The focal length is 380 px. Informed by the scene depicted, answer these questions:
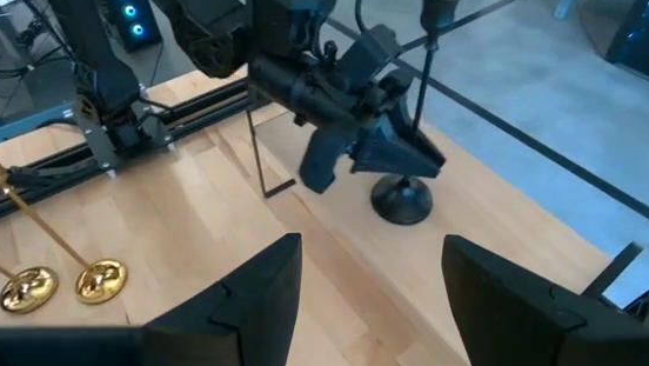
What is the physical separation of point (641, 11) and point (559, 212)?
1.46 m

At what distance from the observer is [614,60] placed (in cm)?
232.4

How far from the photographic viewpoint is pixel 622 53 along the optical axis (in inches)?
89.35

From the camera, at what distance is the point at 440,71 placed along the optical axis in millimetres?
2308

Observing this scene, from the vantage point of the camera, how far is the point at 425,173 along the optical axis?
351 mm

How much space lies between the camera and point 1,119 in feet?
5.88

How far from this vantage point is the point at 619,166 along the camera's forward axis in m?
1.76

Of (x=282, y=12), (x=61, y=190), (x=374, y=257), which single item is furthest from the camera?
(x=61, y=190)

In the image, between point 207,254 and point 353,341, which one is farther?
point 207,254

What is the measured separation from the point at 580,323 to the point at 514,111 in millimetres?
2262

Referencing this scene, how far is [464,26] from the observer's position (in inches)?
104.62

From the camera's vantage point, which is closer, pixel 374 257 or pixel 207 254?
pixel 374 257

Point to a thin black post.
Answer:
(258, 154)

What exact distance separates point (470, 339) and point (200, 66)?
37.2 cm

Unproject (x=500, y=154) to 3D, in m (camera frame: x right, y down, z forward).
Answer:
(0.864, -0.139, 1.837)

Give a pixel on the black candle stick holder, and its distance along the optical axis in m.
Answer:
[402,200], 0.412 m

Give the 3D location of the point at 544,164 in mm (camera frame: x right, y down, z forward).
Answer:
(1061, -91, 1785)

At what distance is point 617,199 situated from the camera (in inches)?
64.33

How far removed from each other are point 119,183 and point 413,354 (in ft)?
1.76
